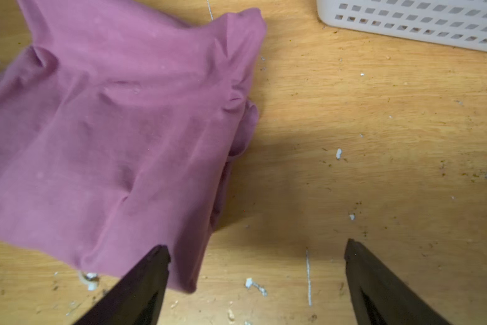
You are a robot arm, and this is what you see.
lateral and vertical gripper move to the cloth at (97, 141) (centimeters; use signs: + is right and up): -11.5, 1.4
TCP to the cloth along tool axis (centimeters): 7.5
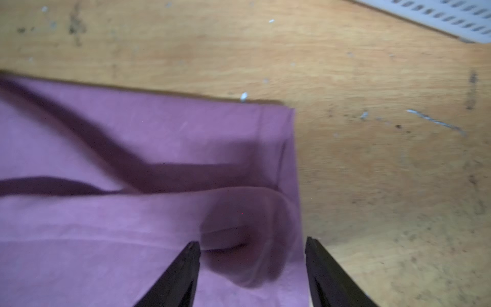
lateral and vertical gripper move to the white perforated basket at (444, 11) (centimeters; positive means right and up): 17.2, 12.5
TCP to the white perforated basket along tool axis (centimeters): 12.6
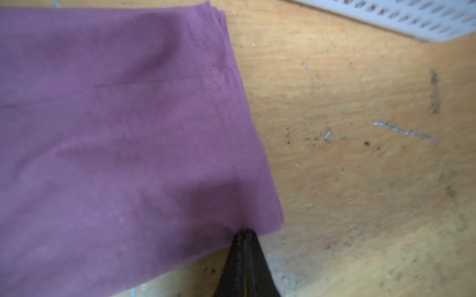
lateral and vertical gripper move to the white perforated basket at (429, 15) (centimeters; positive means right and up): 15.0, 11.7
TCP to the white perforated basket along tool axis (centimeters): 10.1
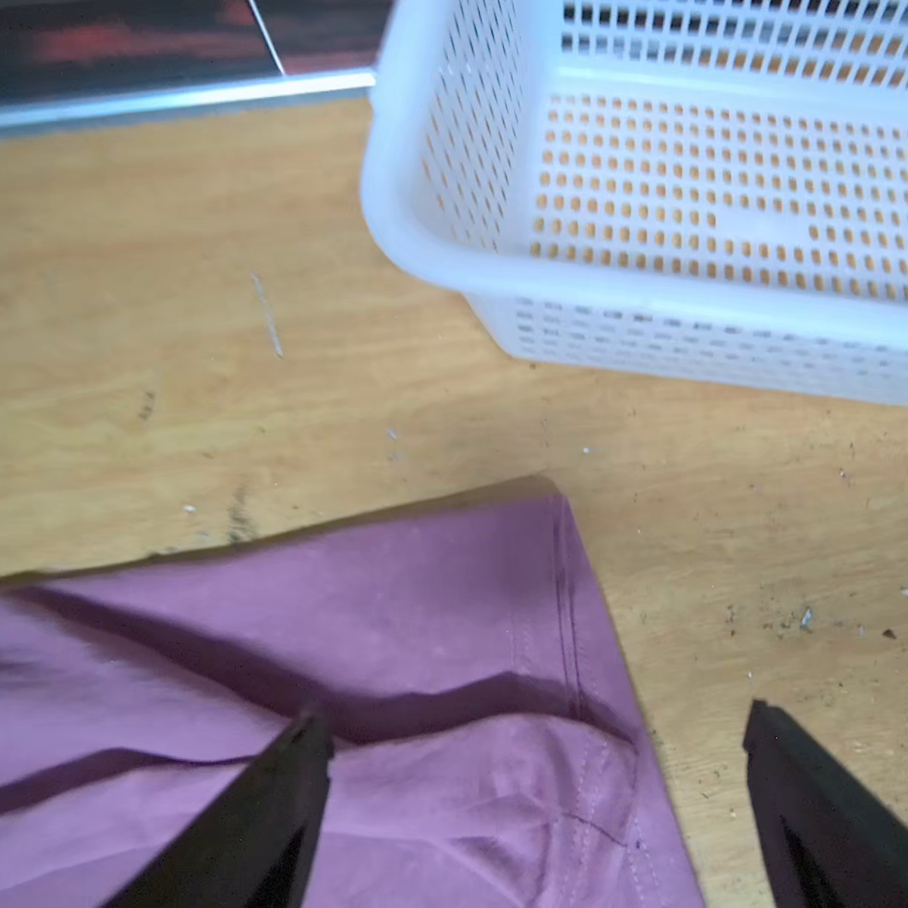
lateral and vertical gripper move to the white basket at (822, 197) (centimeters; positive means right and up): 17.0, 7.9
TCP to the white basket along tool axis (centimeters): 26.0
